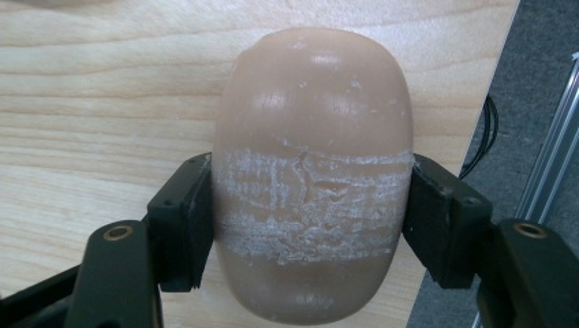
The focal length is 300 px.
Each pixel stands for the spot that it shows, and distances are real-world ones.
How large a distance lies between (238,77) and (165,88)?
4.2cm

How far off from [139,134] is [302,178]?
70mm

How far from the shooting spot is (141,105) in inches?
4.22

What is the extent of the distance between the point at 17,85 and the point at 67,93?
0.02 meters

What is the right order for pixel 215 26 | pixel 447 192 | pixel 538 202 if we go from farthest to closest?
pixel 538 202, pixel 215 26, pixel 447 192

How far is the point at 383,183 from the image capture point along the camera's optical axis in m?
0.08

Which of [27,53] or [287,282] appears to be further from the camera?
[27,53]

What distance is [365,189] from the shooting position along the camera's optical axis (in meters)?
0.08

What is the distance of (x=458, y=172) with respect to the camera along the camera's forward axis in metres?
0.11

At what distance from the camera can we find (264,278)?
8.1 centimetres

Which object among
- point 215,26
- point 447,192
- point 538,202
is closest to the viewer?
point 447,192

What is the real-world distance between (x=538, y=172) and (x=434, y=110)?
3.033 ft

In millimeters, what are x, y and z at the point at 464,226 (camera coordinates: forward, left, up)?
(68, -41, -14)

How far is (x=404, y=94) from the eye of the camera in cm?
7.9

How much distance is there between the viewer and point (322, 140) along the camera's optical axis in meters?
0.07

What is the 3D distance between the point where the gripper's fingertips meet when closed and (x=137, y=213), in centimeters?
7.1

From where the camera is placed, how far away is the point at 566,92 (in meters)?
0.74

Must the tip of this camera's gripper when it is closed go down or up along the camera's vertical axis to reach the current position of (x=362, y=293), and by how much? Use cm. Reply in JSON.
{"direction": "down", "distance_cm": 3.0}

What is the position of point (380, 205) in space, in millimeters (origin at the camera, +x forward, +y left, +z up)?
(78, -24, -11)

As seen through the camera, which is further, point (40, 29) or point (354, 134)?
point (40, 29)

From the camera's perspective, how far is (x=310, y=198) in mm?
75

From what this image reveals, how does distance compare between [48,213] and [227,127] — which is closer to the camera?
[227,127]

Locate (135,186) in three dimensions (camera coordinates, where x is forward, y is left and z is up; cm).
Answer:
(11.5, 6.0, -0.9)

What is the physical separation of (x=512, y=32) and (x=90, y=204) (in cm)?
90.3

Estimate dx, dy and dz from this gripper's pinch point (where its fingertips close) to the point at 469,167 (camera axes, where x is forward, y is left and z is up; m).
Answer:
(0.669, -0.468, -0.003)

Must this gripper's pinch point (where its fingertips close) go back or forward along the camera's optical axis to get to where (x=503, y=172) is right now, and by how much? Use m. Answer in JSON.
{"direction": "forward", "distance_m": 0.682}

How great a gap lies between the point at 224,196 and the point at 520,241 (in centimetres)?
6.9
